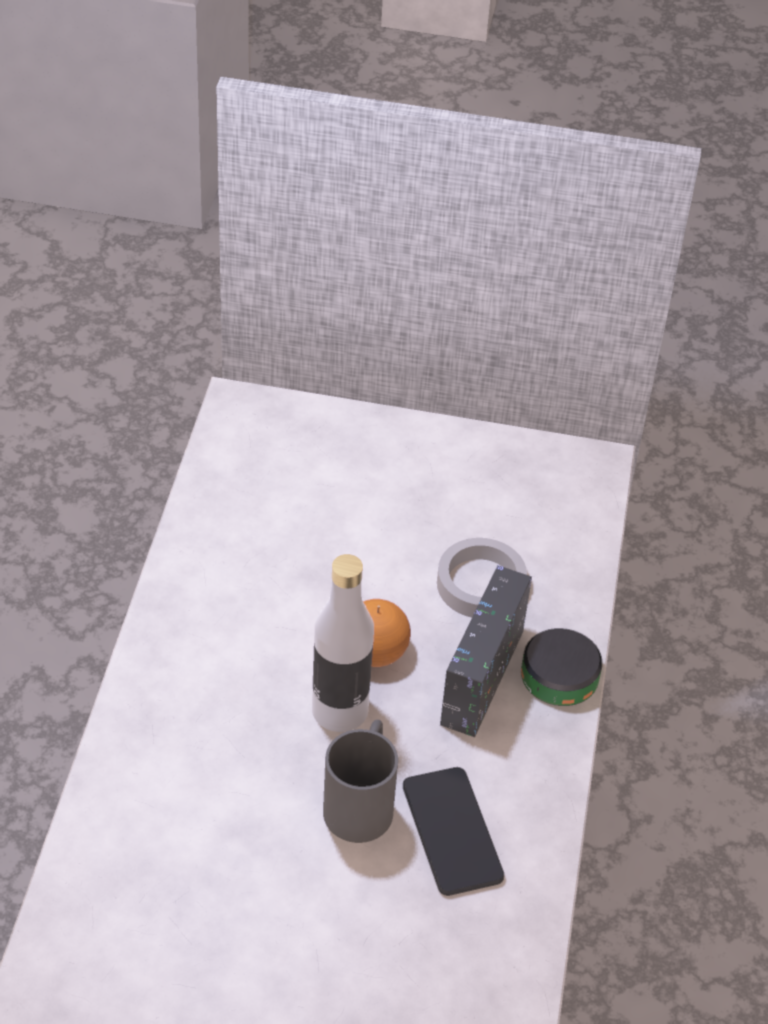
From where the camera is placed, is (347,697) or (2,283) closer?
(347,697)

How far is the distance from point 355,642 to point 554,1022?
41.0 cm

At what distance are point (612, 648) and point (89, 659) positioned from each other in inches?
33.63

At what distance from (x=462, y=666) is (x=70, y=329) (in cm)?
185.9

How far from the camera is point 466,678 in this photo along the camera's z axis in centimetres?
192.7

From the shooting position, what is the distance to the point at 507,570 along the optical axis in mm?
2026

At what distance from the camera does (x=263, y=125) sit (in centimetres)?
216.7

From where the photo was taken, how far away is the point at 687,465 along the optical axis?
342.9cm

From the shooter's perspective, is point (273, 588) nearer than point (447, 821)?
No

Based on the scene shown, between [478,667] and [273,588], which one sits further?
[273,588]

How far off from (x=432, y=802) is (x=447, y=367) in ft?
2.17

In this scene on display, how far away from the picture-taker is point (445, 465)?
88.94 inches

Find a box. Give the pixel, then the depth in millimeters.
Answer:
[485,651], 1950 millimeters

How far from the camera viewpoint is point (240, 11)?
3826mm

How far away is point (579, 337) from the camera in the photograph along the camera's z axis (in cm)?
231.0

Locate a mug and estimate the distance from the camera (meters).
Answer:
(360, 769), 1.923 meters

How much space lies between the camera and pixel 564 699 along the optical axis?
79.22 inches

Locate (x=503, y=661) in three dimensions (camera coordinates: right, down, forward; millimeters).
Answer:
(127, 159, 2016)

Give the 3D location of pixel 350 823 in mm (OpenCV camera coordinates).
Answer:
(-33, 307, 1874)
